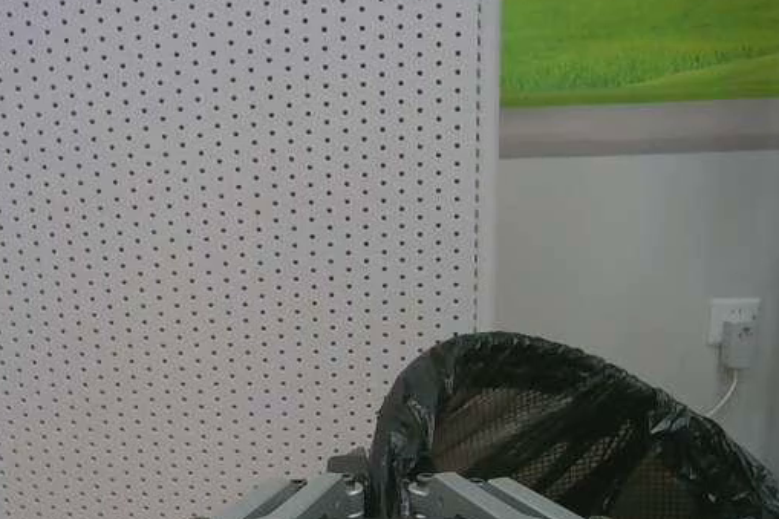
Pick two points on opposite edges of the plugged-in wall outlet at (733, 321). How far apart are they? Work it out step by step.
Real size ~ 7.9 cm
Edges: (710, 321), (756, 321)
Apparent size = 756 - 710 = 46 px
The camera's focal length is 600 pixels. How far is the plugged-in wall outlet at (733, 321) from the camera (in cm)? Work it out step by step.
Distance from the camera = focal length * real size / apparent size = 600 * 7.9 / 46 = 103.0 cm
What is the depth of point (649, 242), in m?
1.066
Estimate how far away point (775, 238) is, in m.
1.051
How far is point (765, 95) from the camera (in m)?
1.005
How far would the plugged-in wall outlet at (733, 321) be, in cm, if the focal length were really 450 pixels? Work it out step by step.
Distance from the camera = focal length * real size / apparent size = 450 * 7.9 / 46 = 77.3 cm
